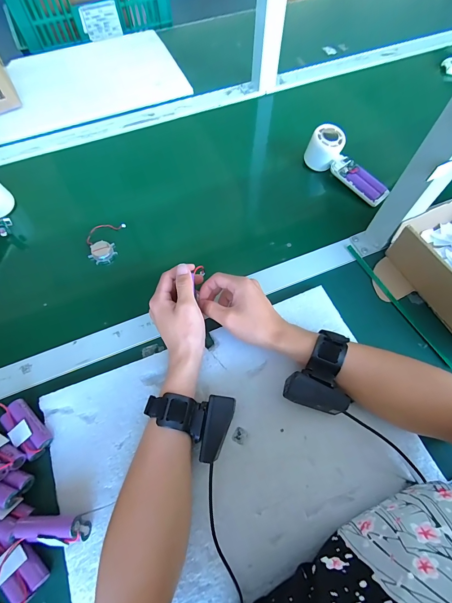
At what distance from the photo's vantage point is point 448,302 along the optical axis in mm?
402

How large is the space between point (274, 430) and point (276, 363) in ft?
0.264

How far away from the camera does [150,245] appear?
0.956 meters

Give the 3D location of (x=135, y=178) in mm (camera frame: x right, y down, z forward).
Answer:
(-260, -353, 869)

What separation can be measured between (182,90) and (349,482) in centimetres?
76.8

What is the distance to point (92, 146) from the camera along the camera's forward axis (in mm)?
789

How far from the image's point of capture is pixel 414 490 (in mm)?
281

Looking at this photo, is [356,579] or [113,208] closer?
[356,579]

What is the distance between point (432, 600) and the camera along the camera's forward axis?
0.606 feet

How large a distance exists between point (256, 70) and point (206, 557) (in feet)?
2.694

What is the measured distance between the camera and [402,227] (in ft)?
1.396

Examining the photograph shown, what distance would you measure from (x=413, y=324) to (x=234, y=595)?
15.23 inches

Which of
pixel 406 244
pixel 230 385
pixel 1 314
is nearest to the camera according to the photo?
pixel 230 385

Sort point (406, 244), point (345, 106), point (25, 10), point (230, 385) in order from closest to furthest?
point (230, 385) < point (406, 244) < point (25, 10) < point (345, 106)

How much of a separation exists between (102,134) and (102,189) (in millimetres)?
266

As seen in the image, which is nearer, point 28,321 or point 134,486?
point 134,486

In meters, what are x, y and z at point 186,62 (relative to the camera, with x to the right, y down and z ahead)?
(-0.098, -0.596, 0.765)

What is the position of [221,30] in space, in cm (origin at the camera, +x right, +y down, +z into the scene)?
(-1.1, -65.0, 73.7)

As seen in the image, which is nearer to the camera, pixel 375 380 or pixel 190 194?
pixel 375 380

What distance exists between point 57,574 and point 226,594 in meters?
0.176

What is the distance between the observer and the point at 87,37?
3.002 ft

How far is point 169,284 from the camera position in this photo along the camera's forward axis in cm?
36.9

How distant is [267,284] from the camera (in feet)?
1.637
